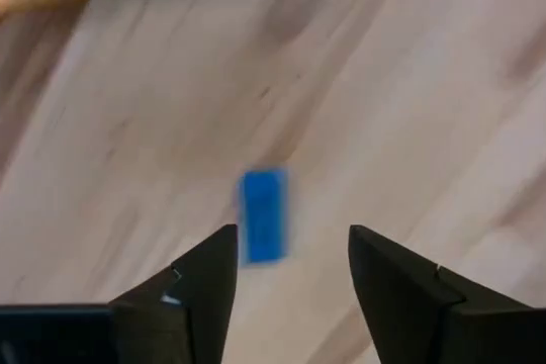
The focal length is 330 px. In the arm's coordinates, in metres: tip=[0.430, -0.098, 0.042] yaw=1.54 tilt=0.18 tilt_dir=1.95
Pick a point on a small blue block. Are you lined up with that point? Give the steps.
Small blue block: pixel (265, 214)
Going straight down, the gripper lands at: (274, 195)
Gap right in the image ≈ -0.005 m
Gap up in the image ≈ -0.009 m
Image right, in the arm's axes = (cos(yaw), sin(yaw)) = (cos(1.54), sin(1.54)) = (0.031, 1.000)
Image up, in the arm's axes = (-sin(yaw), cos(yaw)) = (-1.000, 0.031)
Move = gap right × image right + gap up × image up = -0.005 × (0.031, 1.000) + (-0.009) × (-1.000, 0.031) = (0.009, -0.005) m
Target = tip + move = (0.430, -0.098) + (0.009, -0.005) = (0.439, -0.103) m
Length of the move = √(0.009² + (-0.005)²) = 0.010 m
Lined up (within 0.02 m)? 0.010 < 0.02, so yes
